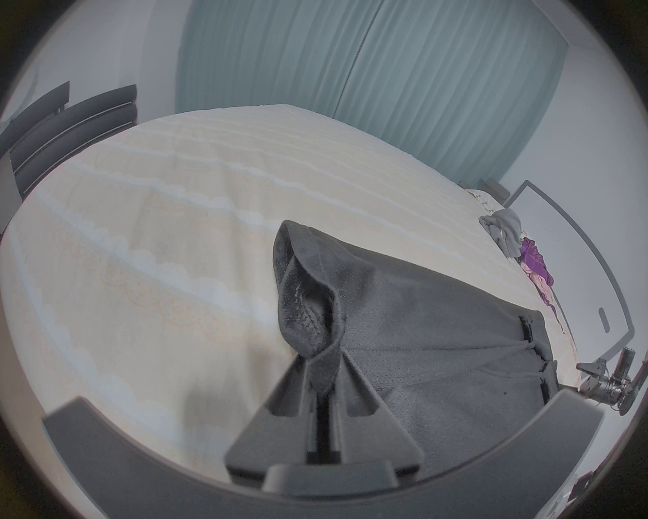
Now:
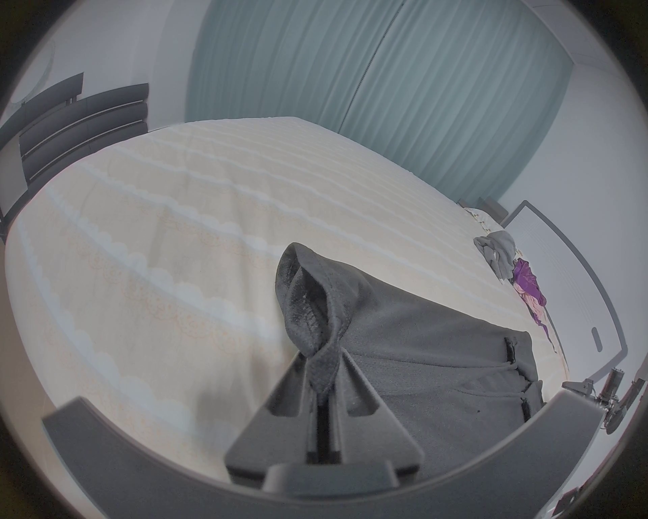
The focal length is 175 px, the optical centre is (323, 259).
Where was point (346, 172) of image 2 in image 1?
[344, 151]
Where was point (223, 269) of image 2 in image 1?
[213, 245]
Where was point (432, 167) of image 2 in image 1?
[431, 149]
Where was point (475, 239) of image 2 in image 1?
[480, 218]
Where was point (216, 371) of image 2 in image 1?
[205, 365]
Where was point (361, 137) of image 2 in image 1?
[357, 122]
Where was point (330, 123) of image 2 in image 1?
[324, 108]
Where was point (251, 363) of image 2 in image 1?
[248, 352]
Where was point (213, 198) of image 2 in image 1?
[203, 176]
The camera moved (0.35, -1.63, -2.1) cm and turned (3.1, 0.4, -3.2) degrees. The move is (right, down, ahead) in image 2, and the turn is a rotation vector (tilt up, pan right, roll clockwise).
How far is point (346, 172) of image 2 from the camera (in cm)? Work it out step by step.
In image 1: (344, 151)
Lens distortion: too large to triangulate
Depth ≈ 42.4 cm
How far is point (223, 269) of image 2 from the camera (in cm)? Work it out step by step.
In image 1: (213, 245)
Lens distortion: too large to triangulate
Depth ≈ 13.5 cm
